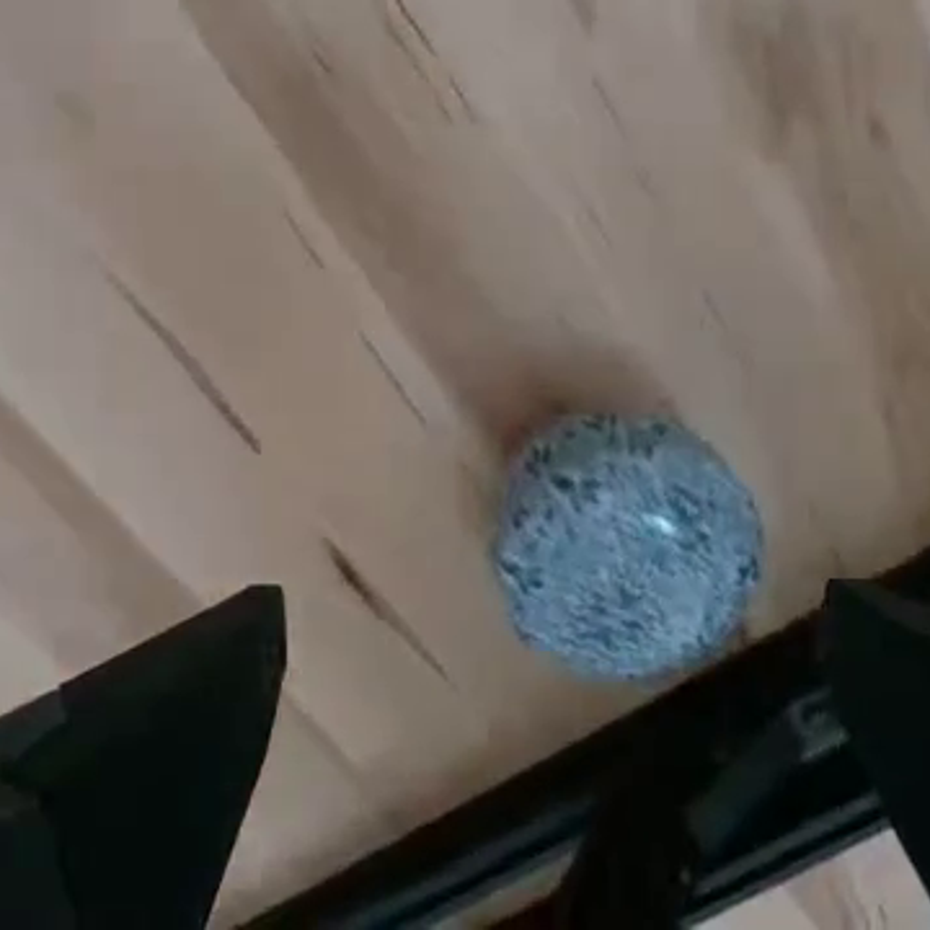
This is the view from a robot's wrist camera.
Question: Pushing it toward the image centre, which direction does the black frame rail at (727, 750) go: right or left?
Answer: Left

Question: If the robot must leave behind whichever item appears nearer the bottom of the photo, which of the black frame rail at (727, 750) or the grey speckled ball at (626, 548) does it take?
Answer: The grey speckled ball

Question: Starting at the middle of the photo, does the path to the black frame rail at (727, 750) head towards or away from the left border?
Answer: Away from

